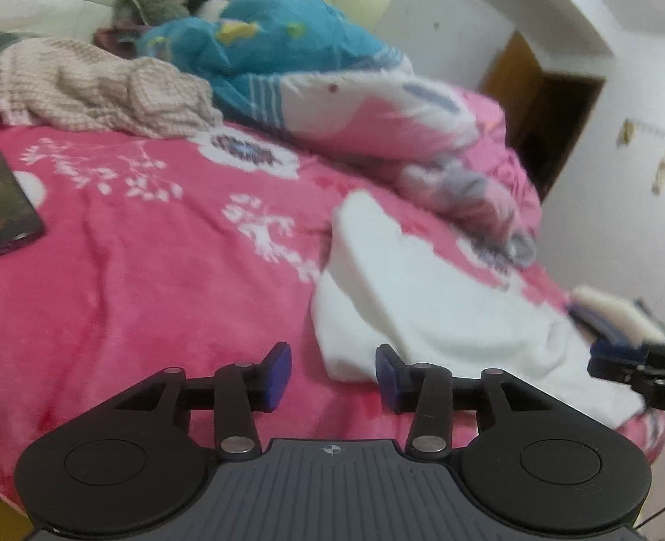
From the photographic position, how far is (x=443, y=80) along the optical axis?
2.21 meters

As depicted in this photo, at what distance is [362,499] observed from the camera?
0.05 meters

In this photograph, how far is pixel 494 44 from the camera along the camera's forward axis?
200.7cm

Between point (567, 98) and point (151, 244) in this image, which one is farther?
point (567, 98)

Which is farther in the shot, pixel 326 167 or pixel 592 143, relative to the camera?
pixel 592 143

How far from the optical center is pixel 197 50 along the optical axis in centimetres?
53.4

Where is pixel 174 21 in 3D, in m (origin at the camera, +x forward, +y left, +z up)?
(0.524, 0.370, 0.586)

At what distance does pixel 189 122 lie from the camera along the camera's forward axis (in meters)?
0.43

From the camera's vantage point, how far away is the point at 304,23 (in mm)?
574

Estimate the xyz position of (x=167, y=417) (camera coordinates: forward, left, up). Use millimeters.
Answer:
(64, 39, -35)

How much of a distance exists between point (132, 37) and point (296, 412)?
3.226ft

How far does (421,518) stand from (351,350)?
0.14 metres

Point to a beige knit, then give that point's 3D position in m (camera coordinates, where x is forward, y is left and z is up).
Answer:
(94, 94), at (0.305, 0.326, 0.244)

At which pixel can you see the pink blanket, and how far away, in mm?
(138,293), 156 mm

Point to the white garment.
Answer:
(418,302)

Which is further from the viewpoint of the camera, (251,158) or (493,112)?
(493,112)

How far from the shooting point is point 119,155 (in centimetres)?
28.7

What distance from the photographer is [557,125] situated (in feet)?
6.36

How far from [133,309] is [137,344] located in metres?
0.02

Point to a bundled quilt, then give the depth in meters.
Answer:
(332, 90), 0.578 meters

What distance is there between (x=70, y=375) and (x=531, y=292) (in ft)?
2.63
